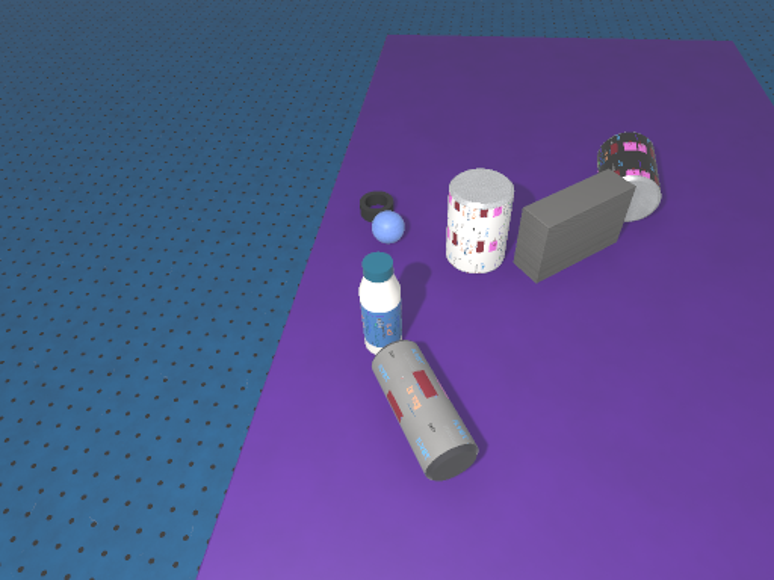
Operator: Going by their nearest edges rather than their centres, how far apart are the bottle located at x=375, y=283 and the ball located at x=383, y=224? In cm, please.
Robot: About 13cm.
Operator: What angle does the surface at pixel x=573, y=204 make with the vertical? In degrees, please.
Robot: About 89 degrees.
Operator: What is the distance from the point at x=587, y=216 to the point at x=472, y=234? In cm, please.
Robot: About 13cm.
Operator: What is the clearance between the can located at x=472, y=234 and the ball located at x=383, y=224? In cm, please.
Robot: About 6cm.
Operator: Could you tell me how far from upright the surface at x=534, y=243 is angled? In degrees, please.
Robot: About 0 degrees.
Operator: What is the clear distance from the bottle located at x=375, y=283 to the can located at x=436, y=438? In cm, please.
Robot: About 2cm.
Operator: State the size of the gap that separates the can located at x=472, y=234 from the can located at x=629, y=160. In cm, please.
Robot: About 14cm.
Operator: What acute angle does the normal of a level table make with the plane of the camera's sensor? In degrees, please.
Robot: About 47 degrees.
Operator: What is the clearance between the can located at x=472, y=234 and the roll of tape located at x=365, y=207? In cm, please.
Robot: About 10cm.
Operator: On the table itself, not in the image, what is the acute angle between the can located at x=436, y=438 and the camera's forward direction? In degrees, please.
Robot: About 21 degrees.
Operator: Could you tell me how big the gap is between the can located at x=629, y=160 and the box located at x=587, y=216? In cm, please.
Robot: About 1cm.
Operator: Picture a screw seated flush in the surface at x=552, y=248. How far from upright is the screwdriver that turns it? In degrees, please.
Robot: About 90 degrees.
